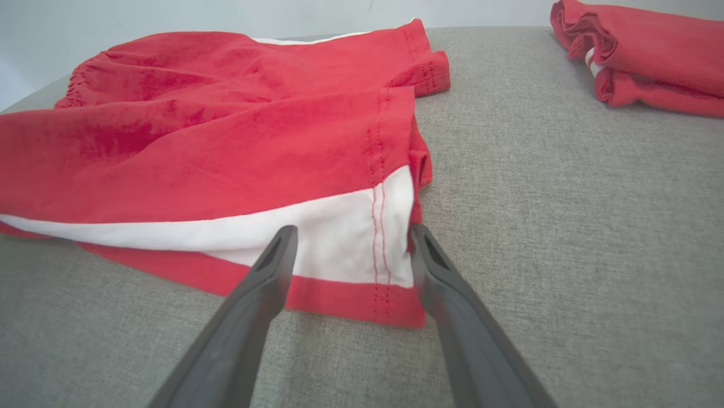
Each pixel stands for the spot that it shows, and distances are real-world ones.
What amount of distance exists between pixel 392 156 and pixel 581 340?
0.099 meters

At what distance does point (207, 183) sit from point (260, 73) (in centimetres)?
12.5

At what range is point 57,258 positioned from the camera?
0.156m

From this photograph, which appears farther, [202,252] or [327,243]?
[202,252]

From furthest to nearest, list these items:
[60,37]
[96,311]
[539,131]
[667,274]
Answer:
[60,37] → [539,131] → [96,311] → [667,274]

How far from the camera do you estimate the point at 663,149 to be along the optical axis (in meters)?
0.149

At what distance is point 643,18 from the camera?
203 mm

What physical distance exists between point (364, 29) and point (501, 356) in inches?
23.18

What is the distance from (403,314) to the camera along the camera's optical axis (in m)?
0.111

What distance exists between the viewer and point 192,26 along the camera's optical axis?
1.884 ft

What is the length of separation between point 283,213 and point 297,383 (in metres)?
0.072

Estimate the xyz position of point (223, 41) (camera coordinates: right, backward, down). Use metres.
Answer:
(-0.137, -0.273, -0.183)

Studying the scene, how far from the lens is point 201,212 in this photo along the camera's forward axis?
14.8 centimetres

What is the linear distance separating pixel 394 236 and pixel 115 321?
13.8 cm

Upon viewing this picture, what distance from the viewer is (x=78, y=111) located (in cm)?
17.1

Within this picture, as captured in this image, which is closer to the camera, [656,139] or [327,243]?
[327,243]

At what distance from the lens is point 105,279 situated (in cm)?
14.2

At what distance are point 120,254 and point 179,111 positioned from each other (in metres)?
0.096

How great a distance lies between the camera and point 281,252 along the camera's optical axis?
96 millimetres

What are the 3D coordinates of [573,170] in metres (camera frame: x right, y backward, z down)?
(0.113, -0.146, -0.029)

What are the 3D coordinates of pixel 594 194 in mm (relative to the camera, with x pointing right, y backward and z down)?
(116, -136, -15)

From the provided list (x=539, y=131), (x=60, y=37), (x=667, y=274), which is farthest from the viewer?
(x=60, y=37)
